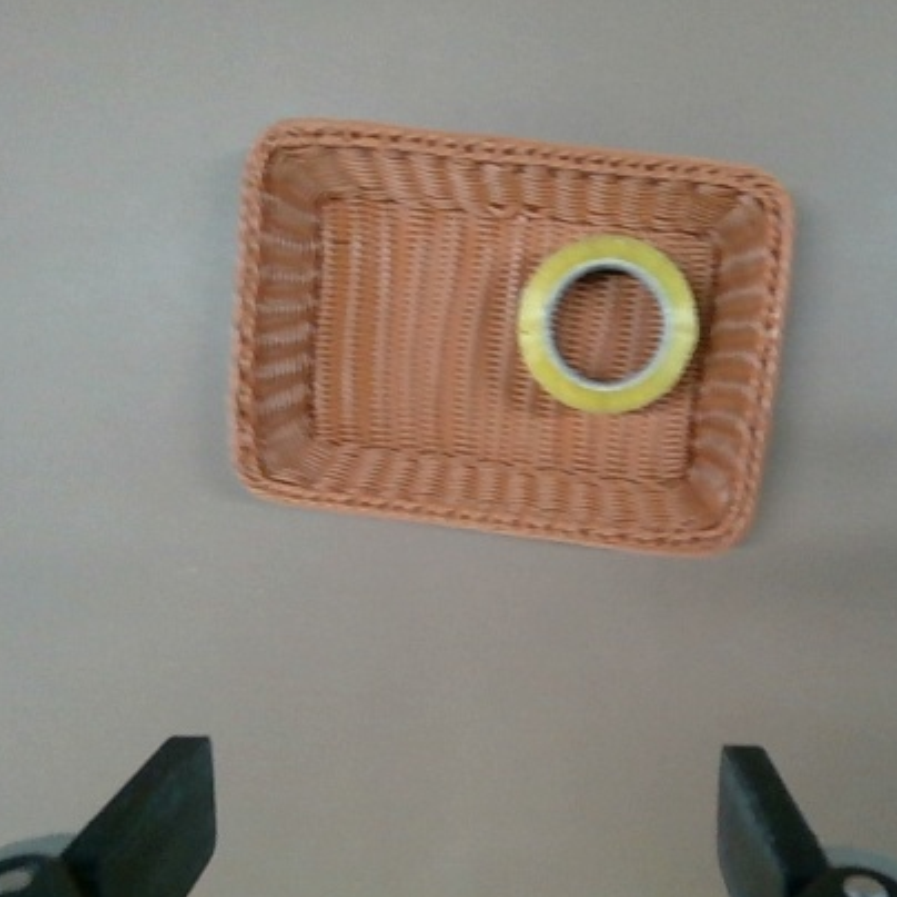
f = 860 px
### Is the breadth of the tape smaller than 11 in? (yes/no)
Yes

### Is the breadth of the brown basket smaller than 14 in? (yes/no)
Yes

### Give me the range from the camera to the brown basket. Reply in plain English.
24.1 in from the camera.

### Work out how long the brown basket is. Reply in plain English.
close to 13.4 in

